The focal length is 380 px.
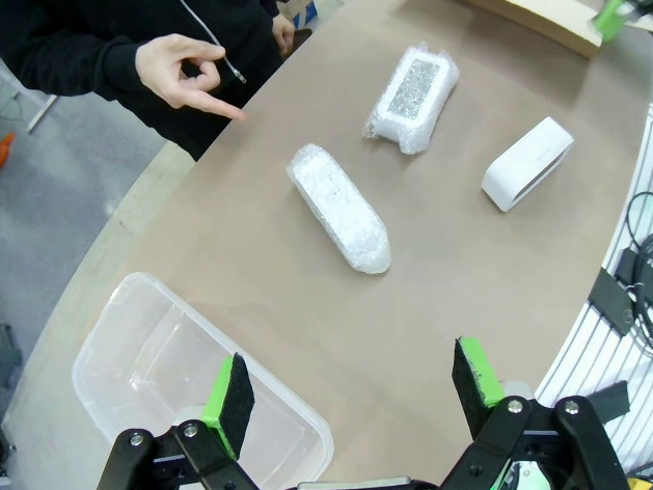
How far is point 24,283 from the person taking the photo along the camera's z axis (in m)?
1.75

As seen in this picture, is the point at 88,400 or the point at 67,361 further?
the point at 67,361

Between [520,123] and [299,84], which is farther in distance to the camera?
[299,84]

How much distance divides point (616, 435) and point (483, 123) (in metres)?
0.58

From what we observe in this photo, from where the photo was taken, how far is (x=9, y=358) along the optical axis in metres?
1.52

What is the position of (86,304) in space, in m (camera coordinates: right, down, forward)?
(-1.208, 0.297, 1.606)

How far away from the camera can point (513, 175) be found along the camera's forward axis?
401 millimetres

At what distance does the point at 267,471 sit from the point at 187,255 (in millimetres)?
330

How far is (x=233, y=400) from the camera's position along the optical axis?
11.7 cm

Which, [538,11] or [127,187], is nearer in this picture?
[538,11]

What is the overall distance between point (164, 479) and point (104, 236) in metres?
1.94

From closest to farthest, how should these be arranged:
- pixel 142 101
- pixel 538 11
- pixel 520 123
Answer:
pixel 538 11, pixel 520 123, pixel 142 101

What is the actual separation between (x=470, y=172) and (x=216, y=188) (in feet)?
1.23

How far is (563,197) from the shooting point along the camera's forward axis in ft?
1.47

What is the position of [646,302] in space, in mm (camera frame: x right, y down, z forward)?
(576, 102, 493)

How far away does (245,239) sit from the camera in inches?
20.64

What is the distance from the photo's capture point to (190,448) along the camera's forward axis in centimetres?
8.5

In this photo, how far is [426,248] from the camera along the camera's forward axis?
47.0 centimetres

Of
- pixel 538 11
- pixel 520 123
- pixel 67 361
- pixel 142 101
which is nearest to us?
pixel 538 11

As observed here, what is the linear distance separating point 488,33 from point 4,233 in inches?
112.82

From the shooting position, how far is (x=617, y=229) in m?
0.55

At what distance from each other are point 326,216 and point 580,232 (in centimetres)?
34.7

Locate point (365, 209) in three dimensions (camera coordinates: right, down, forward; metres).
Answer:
(0.044, -0.040, 0.418)
